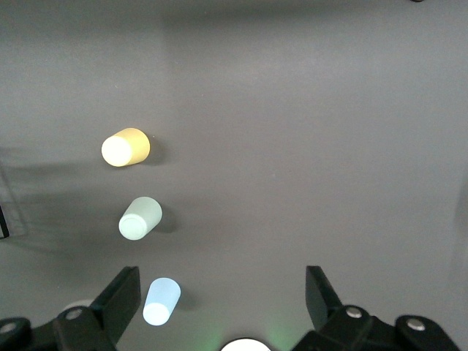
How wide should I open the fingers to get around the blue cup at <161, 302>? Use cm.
6.7 centimeters
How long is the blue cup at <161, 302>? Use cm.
10.9 centimeters
